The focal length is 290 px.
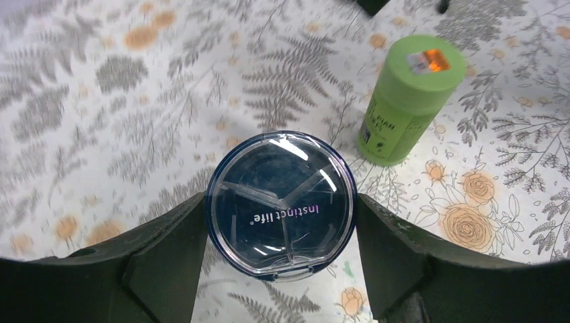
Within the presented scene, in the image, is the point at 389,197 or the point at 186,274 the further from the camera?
the point at 389,197

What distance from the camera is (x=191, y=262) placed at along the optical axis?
116 millimetres

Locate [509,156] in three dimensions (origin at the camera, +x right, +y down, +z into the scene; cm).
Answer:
(21.1, -0.8, 27.0)

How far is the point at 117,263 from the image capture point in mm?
66

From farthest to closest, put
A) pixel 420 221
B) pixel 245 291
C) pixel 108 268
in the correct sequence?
pixel 420 221
pixel 245 291
pixel 108 268

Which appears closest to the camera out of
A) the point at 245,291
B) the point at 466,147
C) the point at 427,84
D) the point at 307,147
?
the point at 307,147

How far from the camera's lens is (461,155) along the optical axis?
272 mm

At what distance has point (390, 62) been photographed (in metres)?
0.185

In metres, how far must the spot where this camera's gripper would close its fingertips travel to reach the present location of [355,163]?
0.142

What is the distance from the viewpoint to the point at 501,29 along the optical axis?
1.131 feet

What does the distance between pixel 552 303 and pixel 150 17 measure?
45.0cm

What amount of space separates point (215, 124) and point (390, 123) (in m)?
0.172

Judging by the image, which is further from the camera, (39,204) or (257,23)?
(257,23)

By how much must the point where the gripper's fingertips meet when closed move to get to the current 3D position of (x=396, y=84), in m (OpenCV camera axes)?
(0.072, -0.070, 0.035)

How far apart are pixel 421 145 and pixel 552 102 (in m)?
0.152

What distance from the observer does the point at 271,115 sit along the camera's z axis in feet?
0.982

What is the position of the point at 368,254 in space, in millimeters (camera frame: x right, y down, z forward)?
(35, 38, 123)

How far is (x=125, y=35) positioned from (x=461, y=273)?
42.8 centimetres

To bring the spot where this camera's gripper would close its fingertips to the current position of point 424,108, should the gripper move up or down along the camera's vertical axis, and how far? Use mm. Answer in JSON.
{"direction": "up", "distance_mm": 56}

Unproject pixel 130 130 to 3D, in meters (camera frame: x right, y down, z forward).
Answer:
(-0.160, -0.035, 0.296)

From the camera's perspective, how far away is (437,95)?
0.180 m

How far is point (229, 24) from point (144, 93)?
13.8 centimetres

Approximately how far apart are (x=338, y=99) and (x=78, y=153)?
27.0 cm

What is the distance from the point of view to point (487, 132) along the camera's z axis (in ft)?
0.927

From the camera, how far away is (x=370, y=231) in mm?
120

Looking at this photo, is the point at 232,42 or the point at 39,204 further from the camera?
the point at 232,42

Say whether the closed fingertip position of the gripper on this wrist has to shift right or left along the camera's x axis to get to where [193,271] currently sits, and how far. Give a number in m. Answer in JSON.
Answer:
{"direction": "left", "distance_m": 0.036}
